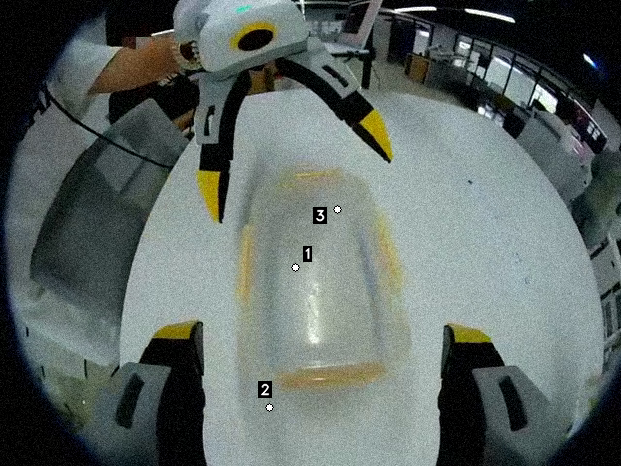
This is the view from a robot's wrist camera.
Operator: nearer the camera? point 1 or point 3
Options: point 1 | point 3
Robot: point 1
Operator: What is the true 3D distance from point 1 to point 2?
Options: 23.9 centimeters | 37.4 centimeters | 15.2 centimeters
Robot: 15.2 centimeters
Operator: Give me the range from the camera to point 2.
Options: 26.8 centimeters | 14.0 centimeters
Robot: 14.0 centimeters
